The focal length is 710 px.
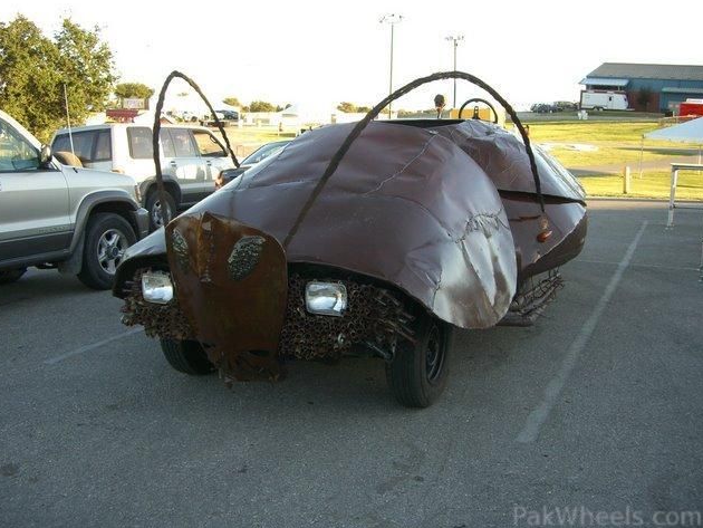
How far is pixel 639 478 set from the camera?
3.63m

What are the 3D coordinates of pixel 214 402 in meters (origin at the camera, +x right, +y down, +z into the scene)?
(-0.91, 0.92, 4.71)

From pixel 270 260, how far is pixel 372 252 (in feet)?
1.85

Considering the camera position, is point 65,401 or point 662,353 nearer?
point 65,401

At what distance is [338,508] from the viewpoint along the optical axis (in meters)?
3.39

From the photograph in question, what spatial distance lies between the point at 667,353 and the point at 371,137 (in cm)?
297

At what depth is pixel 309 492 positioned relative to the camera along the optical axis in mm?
3531

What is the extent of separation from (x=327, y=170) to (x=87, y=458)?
2.15 meters

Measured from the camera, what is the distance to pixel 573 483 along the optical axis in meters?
3.58

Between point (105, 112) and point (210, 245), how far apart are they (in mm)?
22754

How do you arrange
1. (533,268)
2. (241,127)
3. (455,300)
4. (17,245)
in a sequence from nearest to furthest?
1. (455,300)
2. (533,268)
3. (17,245)
4. (241,127)

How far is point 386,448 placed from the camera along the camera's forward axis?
13.1ft

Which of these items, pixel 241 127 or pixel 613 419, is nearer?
pixel 613 419

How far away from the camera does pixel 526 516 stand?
3.29m

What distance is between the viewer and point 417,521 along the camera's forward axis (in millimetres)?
3260

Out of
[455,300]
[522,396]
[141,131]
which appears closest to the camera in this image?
[455,300]

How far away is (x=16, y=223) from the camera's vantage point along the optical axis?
7.28 meters

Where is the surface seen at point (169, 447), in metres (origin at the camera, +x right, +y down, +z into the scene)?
(-1.04, 1.05, 4.07)

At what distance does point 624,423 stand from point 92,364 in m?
3.93

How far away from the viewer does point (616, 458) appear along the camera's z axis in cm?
386

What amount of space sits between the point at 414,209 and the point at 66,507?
2.49 m

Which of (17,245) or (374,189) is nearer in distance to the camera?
(374,189)

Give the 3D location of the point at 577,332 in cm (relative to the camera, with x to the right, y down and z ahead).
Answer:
(203, 61, 640)
